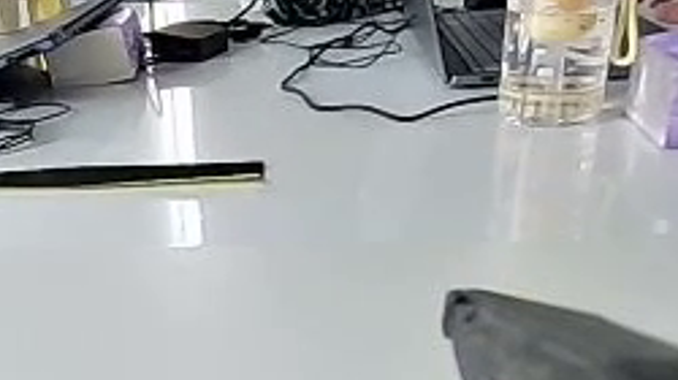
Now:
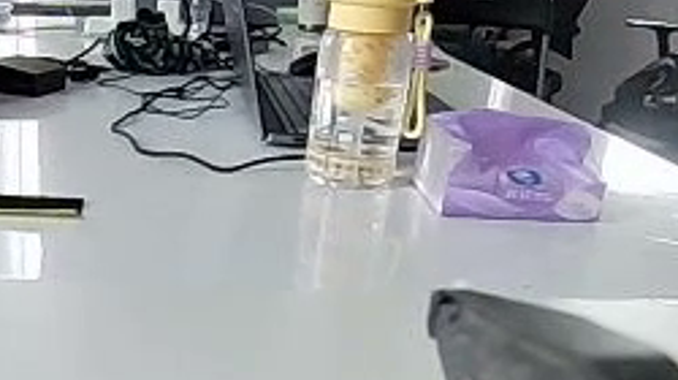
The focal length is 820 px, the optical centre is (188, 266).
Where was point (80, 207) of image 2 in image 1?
[261, 171]
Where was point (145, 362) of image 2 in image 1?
[350, 327]
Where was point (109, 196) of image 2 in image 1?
[288, 157]
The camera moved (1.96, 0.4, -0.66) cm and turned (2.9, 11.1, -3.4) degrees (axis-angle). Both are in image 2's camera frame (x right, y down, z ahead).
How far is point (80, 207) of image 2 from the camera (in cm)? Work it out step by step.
Same point in image 1: (261, 171)
Lens distortion: small
Corrected for the turn = (261, 171) rotated by (-2.9, -11.1, 3.4) degrees = (106, 213)
Shift in x = 106 - 80 = 26 px
Pixels from centre = 106 - 188 = -82 px
Depth = (focal length × move right - pixels from centre × move ahead) / shift = (820 × 1.96 - (-82) × (-0.66)) / 26 = (1607.2 - 54.12) / 26 = 1553.08 / 26 = 59.7 cm
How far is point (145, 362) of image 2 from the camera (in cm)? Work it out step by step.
Same point in image 1: (350, 327)
Lens distortion: small
Corrected for the turn = (350, 327) rotated by (-2.9, -11.1, 3.4) degrees = (185, 372)
Shift in x = 185 - 145 = 40 px
Pixels from centre = 185 - 188 = -3 px
Depth = (focal length × move right - pixels from centre × move ahead) / shift = (820 × 1.96 - (-3) × (-0.66)) / 40 = (1607.2 - 1.98) / 40 = 1605.22 / 40 = 40.1 cm
